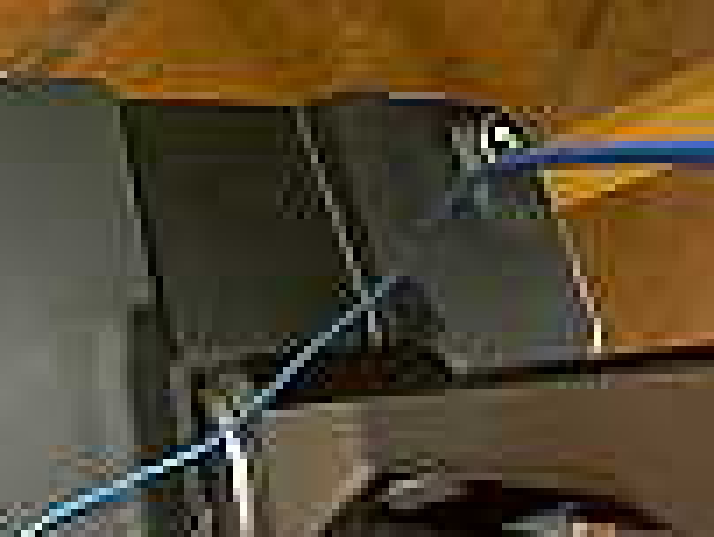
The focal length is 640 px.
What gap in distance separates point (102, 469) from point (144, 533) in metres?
0.046

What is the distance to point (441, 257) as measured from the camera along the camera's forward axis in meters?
0.582

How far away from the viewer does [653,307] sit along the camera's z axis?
3.982 ft

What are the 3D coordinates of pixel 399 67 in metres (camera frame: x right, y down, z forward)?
(0.064, -0.317, 1.016)

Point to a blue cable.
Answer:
(710, 151)

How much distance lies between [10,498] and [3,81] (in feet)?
0.928

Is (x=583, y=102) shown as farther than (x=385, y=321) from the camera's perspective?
Yes

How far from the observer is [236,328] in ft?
1.574

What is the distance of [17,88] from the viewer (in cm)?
43.8

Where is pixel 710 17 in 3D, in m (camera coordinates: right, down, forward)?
(0.811, -0.581, 1.555)

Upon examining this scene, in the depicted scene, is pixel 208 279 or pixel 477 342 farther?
pixel 477 342

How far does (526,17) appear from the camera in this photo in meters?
1.215

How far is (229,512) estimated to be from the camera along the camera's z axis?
13.51 inches

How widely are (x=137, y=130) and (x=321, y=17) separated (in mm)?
529

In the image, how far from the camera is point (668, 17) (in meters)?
1.460

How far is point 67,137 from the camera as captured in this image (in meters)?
0.443

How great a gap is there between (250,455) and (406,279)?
251 millimetres
